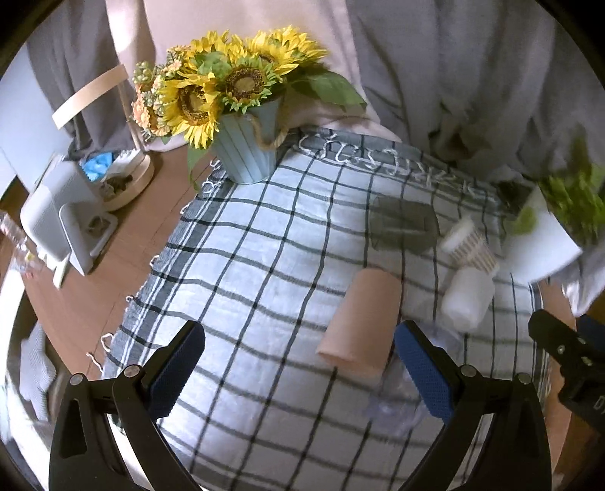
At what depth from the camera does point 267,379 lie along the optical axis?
24.2 centimetres

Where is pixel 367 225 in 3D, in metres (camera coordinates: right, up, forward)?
(0.106, 0.049, 0.351)

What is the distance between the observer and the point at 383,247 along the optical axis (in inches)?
12.96

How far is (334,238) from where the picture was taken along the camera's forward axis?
34.0 centimetres

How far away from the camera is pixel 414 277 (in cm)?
30.3

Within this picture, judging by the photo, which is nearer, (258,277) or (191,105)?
(191,105)

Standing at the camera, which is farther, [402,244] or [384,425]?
[402,244]

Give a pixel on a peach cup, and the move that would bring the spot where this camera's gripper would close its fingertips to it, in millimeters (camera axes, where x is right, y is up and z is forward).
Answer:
[360,321], offset (59, -27, 81)

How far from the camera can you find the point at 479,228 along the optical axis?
345mm

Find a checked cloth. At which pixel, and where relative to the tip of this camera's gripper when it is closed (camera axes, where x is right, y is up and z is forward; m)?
(256,272), offset (-0.058, 0.013, 0.182)

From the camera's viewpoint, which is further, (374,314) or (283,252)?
(283,252)

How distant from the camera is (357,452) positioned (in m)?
0.190

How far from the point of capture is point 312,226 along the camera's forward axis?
35.2 cm

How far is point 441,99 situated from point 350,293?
35.5cm

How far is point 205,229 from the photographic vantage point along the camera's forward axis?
1.169 feet

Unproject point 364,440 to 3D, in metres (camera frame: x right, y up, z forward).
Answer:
(0.075, -0.212, 0.197)

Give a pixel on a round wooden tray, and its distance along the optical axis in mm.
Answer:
(125, 182), 398 mm

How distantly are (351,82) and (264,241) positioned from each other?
33.8 centimetres

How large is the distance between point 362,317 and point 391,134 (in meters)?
0.387
